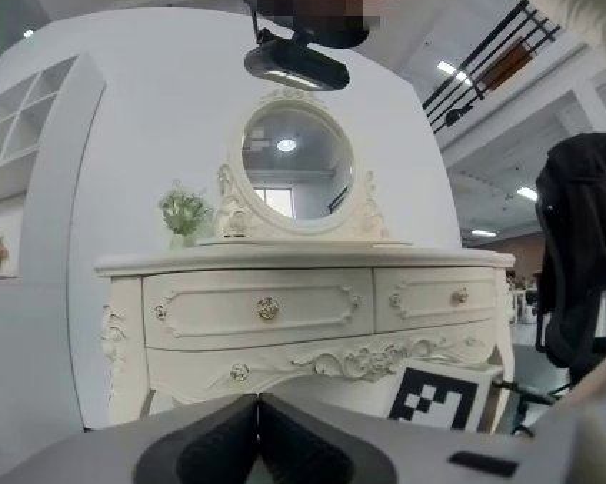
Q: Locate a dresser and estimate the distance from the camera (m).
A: 280,320, 0.321 meters
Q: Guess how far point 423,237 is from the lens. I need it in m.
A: Close to 0.974 meters.
